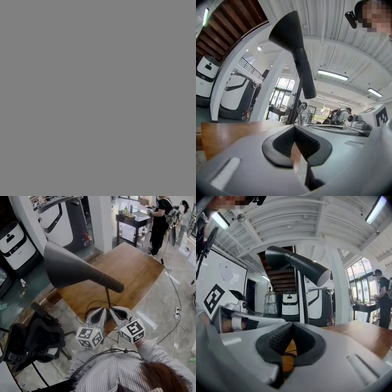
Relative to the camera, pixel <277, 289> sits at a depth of 10 ft.
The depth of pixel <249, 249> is 4 ft.
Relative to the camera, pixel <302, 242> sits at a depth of 4 ft.
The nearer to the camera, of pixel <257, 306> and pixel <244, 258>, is pixel <244, 258>.
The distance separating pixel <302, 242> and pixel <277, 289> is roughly 8 ft.
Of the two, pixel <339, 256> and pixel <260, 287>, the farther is pixel <260, 287>.
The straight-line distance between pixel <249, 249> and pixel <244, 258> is 2 ft.
